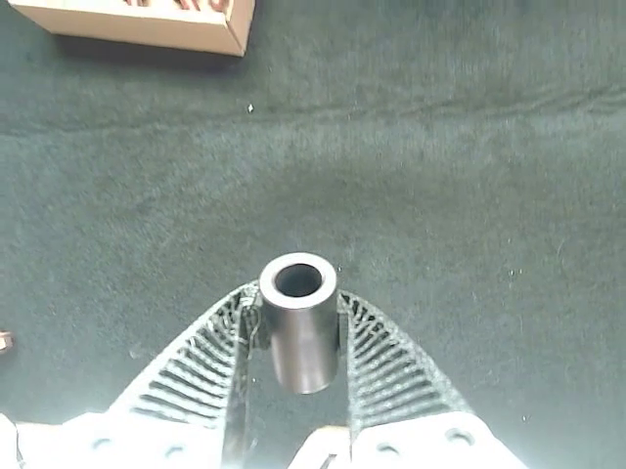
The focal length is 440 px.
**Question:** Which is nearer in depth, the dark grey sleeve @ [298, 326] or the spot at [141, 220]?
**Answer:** the dark grey sleeve @ [298, 326]

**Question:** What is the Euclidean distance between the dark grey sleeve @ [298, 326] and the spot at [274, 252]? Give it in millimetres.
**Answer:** 190 mm

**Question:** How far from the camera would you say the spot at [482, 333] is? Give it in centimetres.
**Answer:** 28 cm

